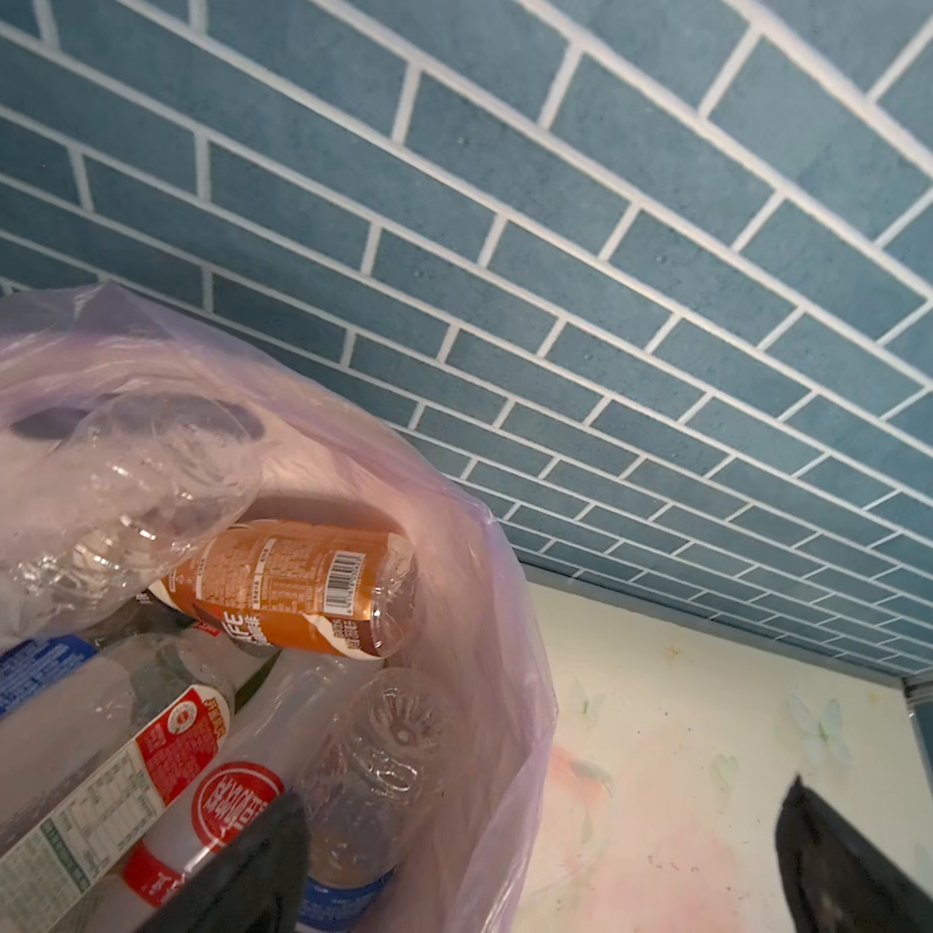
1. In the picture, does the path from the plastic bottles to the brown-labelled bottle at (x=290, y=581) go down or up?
up
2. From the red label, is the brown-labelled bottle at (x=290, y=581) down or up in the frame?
up
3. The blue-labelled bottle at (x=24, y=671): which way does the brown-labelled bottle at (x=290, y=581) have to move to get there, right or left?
left
